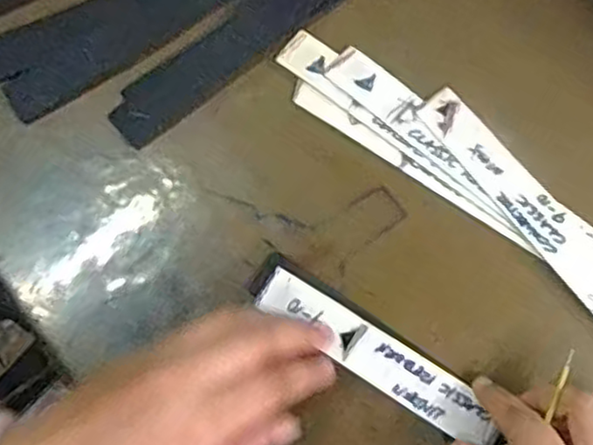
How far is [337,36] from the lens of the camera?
0.398 meters

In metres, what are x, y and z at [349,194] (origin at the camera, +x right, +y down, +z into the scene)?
(0.030, -0.016, 0.381)

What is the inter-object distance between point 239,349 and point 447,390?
0.114 meters

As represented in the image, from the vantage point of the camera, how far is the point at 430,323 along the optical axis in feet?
1.196

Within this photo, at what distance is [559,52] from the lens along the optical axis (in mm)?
400

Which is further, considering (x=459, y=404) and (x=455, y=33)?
(x=455, y=33)

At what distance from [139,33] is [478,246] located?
232 millimetres

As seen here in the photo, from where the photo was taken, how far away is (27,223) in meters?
0.386

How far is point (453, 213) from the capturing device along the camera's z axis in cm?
37.1

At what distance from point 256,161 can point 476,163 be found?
0.404ft

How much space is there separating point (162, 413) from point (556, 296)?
20.9 centimetres

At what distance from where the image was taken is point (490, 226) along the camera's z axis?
36.8 centimetres

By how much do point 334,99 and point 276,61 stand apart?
0.136 feet

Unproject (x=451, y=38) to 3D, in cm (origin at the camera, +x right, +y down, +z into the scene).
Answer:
(9.3, -11.0, 40.3)

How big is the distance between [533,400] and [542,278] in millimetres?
66

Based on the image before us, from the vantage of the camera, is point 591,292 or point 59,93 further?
point 59,93

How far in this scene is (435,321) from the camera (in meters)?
0.365

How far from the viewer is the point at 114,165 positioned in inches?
15.51

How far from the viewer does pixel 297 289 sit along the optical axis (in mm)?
367

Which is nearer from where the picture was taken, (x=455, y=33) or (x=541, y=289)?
(x=541, y=289)

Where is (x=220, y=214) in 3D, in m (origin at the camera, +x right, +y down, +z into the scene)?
(-0.042, -0.004, 0.386)
